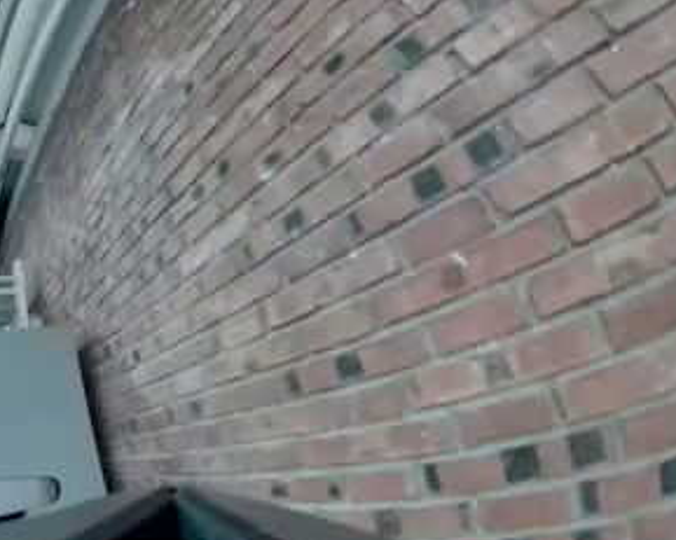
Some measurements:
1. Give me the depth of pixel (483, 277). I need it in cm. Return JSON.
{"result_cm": 44.5}
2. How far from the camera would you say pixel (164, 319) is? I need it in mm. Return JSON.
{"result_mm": 711}
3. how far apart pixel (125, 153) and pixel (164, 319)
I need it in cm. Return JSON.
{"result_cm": 49.2}
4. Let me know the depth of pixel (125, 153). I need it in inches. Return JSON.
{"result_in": 32.3}
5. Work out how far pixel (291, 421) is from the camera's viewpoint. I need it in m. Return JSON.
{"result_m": 0.549}
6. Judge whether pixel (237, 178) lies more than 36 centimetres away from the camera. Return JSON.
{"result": true}
